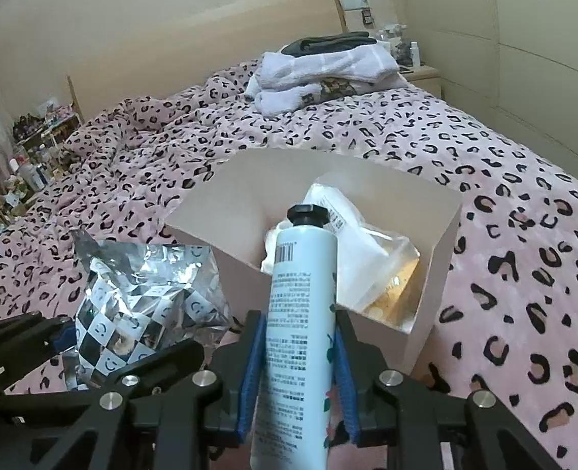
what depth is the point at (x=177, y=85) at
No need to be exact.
Approx. 151 centimeters
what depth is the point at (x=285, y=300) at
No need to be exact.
Approx. 11 centimeters
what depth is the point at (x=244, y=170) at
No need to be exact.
Approx. 28 centimeters
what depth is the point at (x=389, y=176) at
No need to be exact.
Approx. 21 centimeters
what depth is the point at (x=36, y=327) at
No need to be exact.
Approx. 12 centimeters
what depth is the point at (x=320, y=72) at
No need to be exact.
Approx. 87 centimeters
